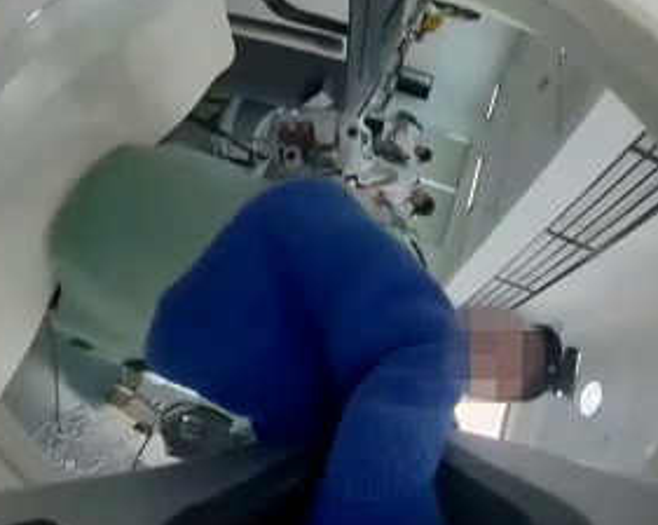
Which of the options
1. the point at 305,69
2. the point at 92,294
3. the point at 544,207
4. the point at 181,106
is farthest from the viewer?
the point at 544,207

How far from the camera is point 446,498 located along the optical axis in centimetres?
7.6

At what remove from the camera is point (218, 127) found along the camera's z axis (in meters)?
1.450

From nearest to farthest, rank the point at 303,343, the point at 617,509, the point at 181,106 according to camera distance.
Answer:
the point at 617,509, the point at 303,343, the point at 181,106

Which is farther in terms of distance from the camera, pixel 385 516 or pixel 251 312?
pixel 251 312

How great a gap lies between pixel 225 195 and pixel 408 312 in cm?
59.9

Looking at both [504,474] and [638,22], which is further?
[638,22]

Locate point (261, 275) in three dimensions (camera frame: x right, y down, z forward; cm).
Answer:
(-2.1, 0.4, 10.9)

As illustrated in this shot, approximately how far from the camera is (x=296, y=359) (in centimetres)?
10.5

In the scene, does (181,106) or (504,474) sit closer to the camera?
(504,474)

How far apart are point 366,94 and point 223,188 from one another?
0.654m

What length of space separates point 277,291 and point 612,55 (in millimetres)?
317

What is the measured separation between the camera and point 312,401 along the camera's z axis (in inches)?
4.06

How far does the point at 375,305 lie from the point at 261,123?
135.8 cm

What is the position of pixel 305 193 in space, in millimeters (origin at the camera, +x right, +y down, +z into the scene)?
(-8, -22, 114)

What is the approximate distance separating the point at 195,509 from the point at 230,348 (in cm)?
5.0

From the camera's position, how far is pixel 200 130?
1.505 meters

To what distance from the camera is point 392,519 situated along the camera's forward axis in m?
0.069

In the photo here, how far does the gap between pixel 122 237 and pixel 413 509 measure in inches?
25.77

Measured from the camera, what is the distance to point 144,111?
664 mm

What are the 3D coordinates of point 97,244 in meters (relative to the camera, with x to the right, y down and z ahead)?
(-0.413, -0.029, 0.588)

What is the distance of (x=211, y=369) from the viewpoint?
0.108 metres

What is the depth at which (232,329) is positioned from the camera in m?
0.109
